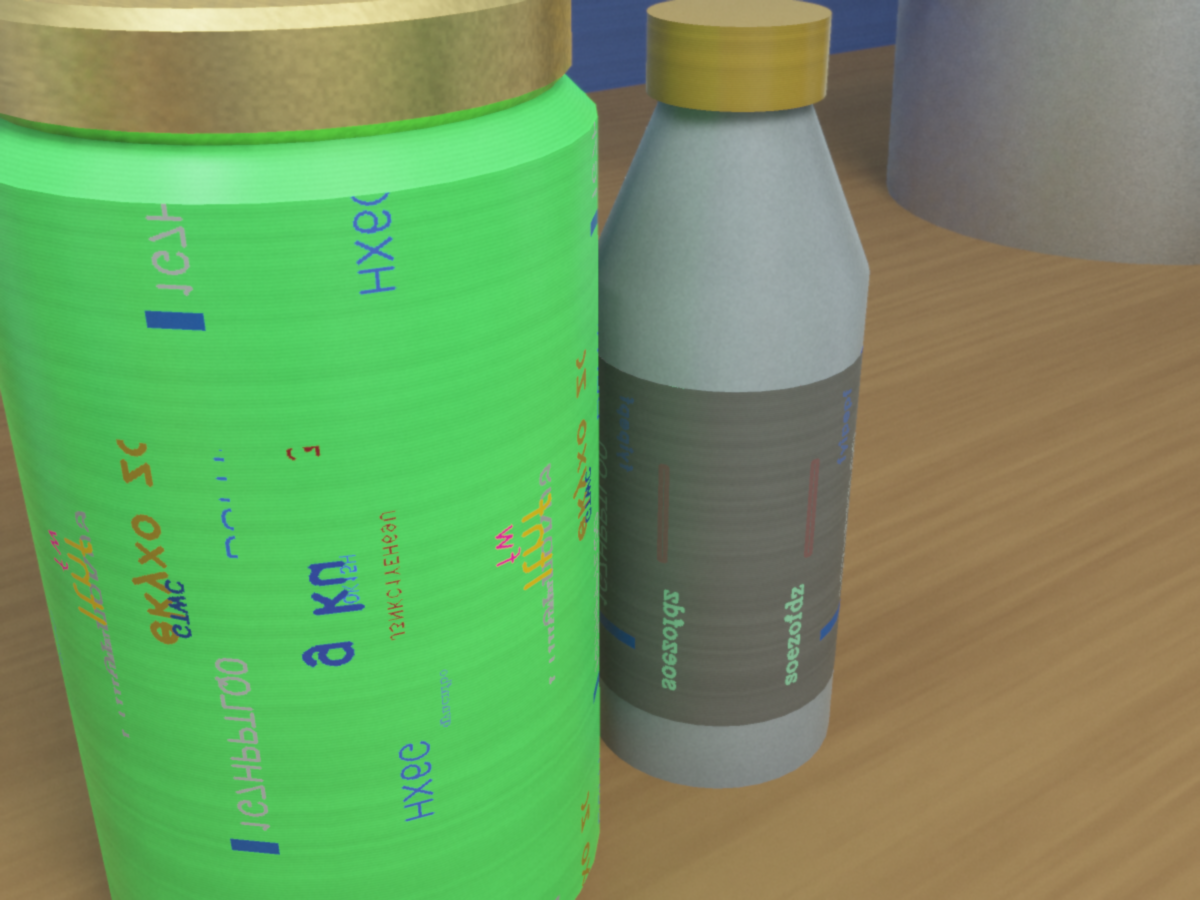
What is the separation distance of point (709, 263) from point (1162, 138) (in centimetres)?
36.4

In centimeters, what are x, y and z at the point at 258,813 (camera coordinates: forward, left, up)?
(19.1, 4.8, -5.1)

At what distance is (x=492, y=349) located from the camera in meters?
0.172

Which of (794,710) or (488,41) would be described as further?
(794,710)

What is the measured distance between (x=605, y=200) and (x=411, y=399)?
1.525 feet

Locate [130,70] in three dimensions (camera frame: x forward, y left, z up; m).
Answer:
(0.149, 0.051, 0.041)

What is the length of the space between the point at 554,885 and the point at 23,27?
148 millimetres

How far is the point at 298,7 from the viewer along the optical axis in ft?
0.488

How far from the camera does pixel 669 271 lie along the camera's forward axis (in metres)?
0.223

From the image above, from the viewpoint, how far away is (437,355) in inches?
6.59

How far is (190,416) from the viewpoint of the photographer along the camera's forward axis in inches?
6.44

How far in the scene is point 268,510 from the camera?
0.169m

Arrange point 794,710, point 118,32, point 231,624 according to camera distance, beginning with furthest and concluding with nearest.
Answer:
point 794,710
point 231,624
point 118,32

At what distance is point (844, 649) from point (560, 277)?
155mm

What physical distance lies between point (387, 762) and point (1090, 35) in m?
0.431

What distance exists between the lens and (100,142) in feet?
0.511

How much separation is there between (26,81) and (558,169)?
0.063 meters

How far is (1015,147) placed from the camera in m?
0.541

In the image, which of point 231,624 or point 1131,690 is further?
point 1131,690

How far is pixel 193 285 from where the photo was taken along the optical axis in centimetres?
15.6

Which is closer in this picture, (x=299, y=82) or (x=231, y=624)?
(x=299, y=82)

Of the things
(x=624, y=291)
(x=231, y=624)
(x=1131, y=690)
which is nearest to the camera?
(x=231, y=624)

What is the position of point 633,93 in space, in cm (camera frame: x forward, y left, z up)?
(81.9, -2.0, 21.3)
